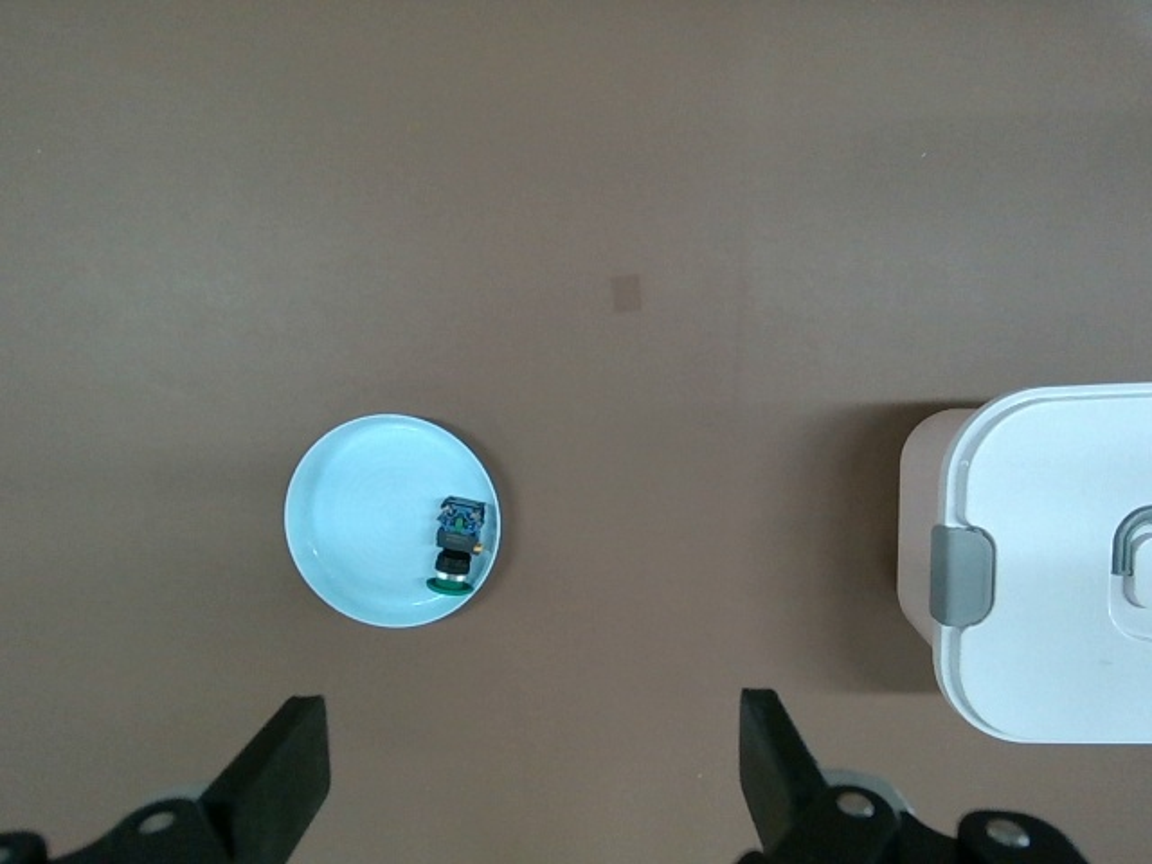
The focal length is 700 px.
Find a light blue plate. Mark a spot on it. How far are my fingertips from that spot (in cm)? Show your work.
Where the fingertips would meet: pixel (537, 703), depth ≈ 16.4 cm
Light blue plate: pixel (362, 521), depth ≈ 60.6 cm
Ahead = object depth - fingertip depth = 60.6 - 16.4 = 44.2 cm
Right of the fingertips ≈ -18.0 cm
Down from the fingertips ≈ 0.8 cm
Distance = √(ahead² + right² + down²) = √(44.2² + (-18.0)² + 0.8²) = 47.7 cm
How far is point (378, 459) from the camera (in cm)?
60.0
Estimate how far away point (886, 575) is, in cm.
60.0
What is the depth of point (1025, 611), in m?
0.444
